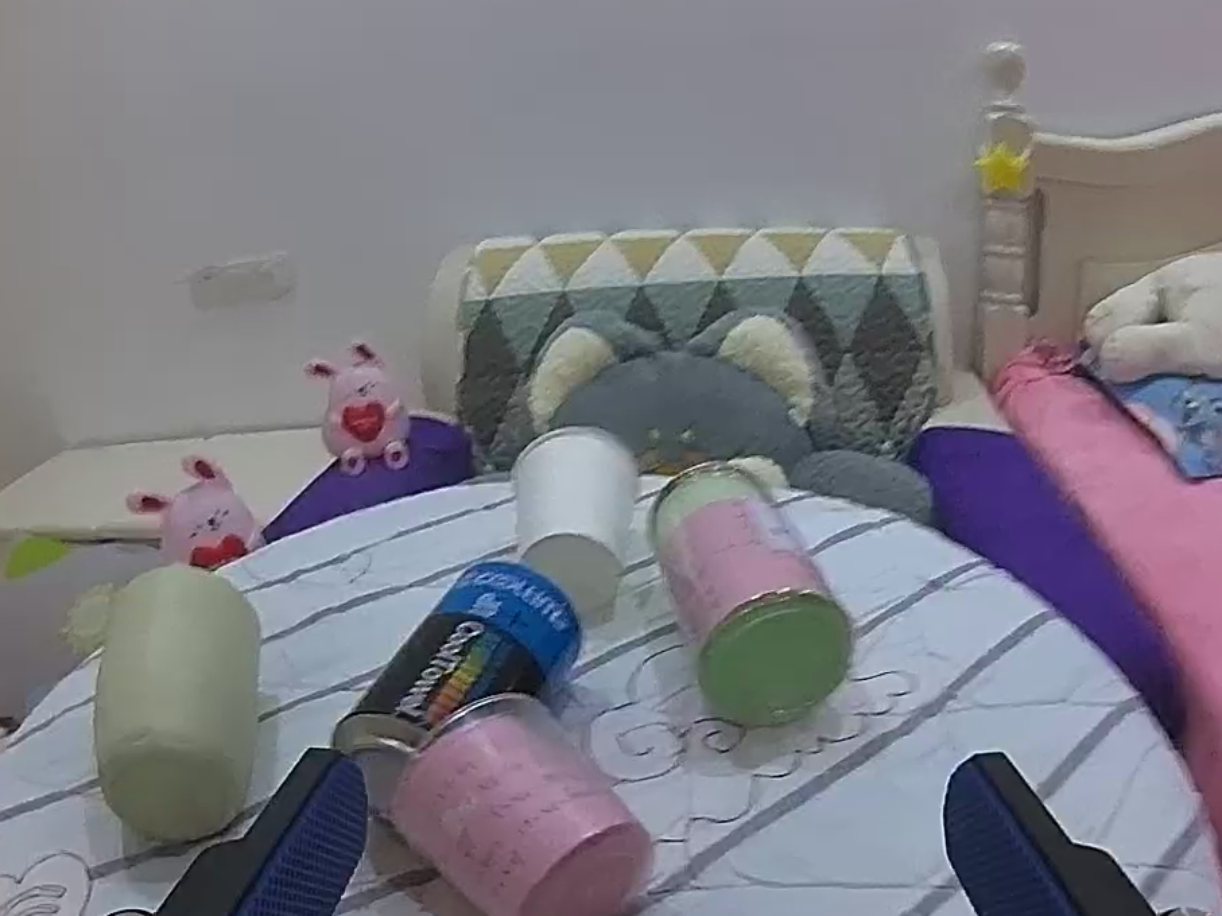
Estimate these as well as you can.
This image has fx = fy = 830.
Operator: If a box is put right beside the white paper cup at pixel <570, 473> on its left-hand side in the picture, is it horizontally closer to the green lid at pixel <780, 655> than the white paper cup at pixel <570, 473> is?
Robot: No.
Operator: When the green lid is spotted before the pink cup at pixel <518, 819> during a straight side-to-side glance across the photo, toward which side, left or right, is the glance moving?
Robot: Left.
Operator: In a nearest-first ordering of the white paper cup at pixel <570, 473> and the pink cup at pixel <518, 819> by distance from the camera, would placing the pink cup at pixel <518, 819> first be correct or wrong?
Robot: Correct.
